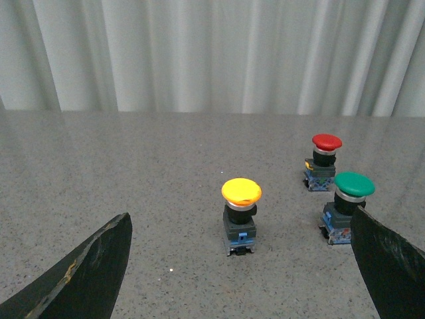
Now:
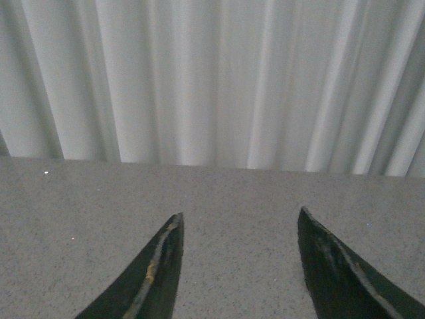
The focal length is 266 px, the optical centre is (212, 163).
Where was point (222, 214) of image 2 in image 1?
[221, 144]
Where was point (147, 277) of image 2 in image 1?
on the gripper
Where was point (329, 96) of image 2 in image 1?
[318, 38]
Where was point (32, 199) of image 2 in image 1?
[32, 139]
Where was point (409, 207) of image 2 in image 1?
[394, 136]
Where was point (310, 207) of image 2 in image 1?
[304, 137]
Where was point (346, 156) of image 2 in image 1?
[336, 100]
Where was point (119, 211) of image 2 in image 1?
[121, 144]
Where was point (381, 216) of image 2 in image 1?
[370, 142]
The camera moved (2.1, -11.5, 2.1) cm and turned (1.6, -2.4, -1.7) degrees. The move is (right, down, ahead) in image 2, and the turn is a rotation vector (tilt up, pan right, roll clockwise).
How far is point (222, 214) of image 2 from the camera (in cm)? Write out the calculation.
Same point in image 1: (221, 144)
Lens distortion: small
Corrected for the turn = (221, 144) rotated by (-1.6, 2.4, 1.7) degrees = (233, 152)
Shift in y = 152 - 214 = -62 px
Pixels from centre = 152 - 163 = -11 px
Depth = (focal length * move down - pixels from centre * move ahead) / shift = (266 * (-11.5) - (-11) * 2.1) / (-62) = (-3059 - (-23.1)) / (-62) = -3035.9 / (-62) = 49.0 cm
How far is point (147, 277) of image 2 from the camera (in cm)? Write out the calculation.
Same point in image 1: it moves with the camera, so can't triangulate
Depth by eye: about 6.6 cm
